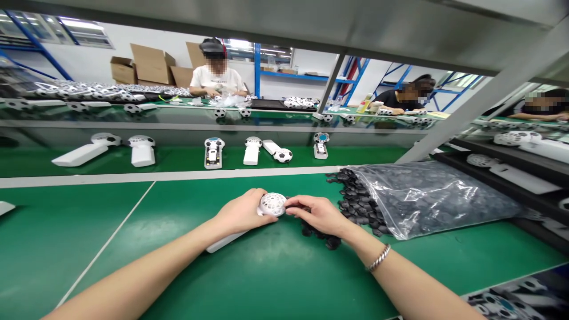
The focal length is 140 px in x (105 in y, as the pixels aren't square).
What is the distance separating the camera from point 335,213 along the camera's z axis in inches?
9.19

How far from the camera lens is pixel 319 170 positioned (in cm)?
45.9

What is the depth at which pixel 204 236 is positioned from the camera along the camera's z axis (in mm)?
197

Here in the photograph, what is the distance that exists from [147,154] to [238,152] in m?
0.279

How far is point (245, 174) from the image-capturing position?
0.433m

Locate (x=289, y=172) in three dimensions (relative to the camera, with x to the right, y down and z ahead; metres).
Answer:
(0.030, 0.051, 0.448)

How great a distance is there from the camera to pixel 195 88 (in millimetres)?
1178

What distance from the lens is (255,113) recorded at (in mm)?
3125

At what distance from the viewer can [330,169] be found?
45.9 cm

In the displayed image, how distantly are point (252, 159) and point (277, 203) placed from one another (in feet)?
0.743

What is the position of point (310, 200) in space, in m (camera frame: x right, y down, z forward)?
(0.054, 0.096, 0.247)

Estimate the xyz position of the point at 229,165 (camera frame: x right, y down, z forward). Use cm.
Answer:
(-17.2, 2.3, 47.4)

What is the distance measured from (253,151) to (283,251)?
363 mm

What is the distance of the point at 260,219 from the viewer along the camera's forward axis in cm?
24.9

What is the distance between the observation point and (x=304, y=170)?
0.457 meters

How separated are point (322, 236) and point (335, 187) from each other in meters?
0.177
